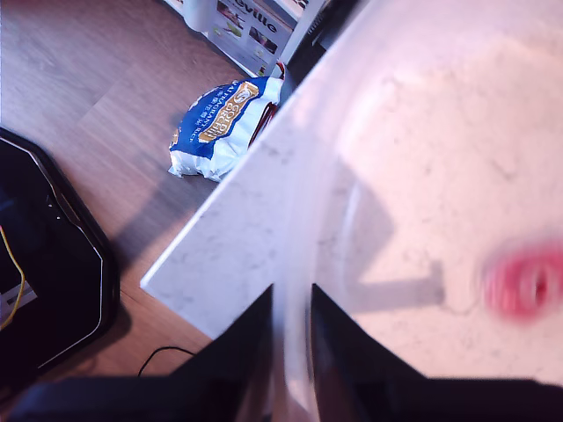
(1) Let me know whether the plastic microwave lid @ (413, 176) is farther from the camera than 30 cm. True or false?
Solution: False.
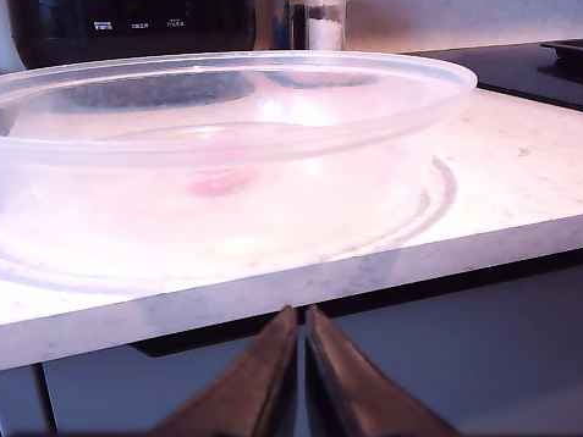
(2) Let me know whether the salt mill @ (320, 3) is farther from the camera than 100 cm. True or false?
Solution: False.
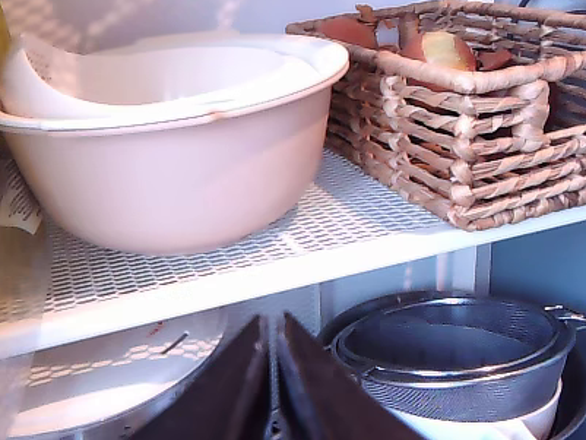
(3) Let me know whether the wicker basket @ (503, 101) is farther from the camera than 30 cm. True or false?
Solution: True.
